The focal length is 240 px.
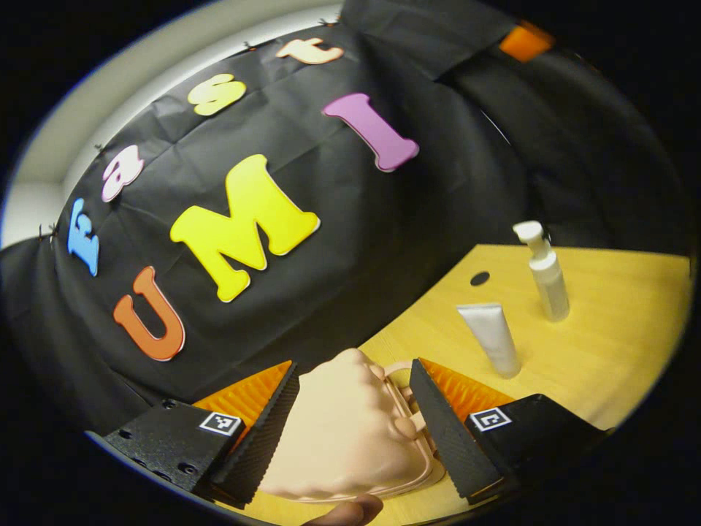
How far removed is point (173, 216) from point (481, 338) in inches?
28.34

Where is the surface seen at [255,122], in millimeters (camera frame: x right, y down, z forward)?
(-261, -435, 482)

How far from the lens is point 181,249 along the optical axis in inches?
19.17

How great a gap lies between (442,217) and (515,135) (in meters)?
0.415

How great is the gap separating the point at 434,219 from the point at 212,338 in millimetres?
681

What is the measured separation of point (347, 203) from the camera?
20.42 inches

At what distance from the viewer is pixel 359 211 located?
52.3cm

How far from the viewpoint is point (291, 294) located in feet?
1.701

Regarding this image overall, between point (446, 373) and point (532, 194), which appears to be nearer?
point (446, 373)

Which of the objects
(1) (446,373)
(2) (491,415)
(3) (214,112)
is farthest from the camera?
(3) (214,112)

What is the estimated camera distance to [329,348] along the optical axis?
543 millimetres

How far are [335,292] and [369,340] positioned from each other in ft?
0.564

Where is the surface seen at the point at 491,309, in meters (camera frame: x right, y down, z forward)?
(0.139, 0.052, 0.193)

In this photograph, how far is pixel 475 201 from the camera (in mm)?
559

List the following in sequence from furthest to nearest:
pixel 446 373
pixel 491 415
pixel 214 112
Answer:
1. pixel 214 112
2. pixel 446 373
3. pixel 491 415

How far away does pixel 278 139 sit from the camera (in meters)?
0.491

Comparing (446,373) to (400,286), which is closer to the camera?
(446,373)

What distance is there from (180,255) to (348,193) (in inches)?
18.48

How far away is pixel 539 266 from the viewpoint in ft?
0.730

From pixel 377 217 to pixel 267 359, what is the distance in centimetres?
49.1

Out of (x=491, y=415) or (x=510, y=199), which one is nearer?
(x=491, y=415)

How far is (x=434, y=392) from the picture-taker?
3.69 inches

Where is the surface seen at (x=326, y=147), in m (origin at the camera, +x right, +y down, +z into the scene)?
(-0.060, -0.321, 0.503)
